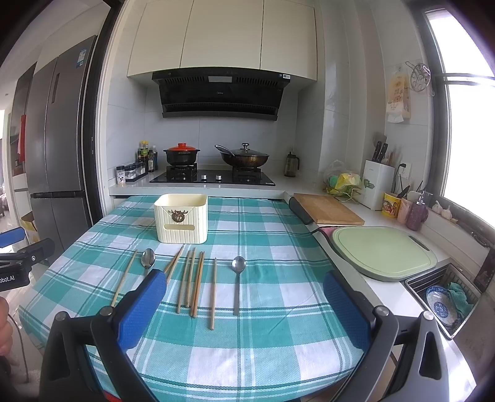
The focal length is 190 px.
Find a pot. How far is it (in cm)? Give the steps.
Location: (248, 158)
Edges: (221, 153), (268, 157)
Apparent size = sqrt((268 - 221)**2 + (157 - 153)**2) = 47 px
Real size ~ 30.2 cm
Distance from the camera = focal length * real size / apparent size = 190 * 30.2 / 47 = 122.1 cm
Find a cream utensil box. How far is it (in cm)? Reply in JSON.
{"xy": [181, 215], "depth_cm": 53.5}
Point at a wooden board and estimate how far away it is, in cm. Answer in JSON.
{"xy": [325, 210], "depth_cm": 71.3}
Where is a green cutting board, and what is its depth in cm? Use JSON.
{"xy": [389, 254], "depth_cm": 41.8}
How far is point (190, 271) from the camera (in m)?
0.452
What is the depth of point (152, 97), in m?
1.227
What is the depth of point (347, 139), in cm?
100.4
